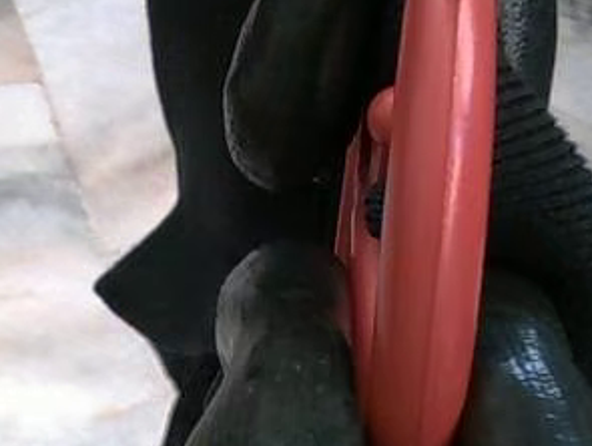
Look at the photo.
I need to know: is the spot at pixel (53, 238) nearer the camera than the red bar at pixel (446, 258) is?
No

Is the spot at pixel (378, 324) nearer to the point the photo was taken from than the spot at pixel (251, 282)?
Yes

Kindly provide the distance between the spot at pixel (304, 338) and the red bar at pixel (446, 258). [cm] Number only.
1.5

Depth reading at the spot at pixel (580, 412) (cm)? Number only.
6.0

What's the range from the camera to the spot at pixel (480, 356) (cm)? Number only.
6.5

